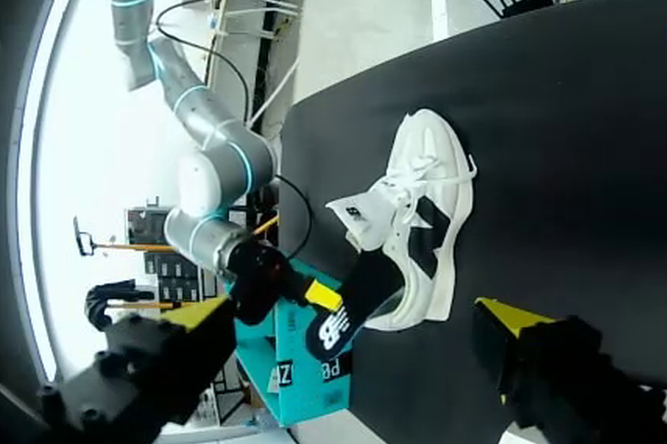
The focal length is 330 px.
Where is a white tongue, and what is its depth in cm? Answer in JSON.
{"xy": [363, 212], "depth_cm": 34.4}
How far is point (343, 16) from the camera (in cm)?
214.7
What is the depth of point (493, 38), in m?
0.361
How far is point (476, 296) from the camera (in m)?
0.377
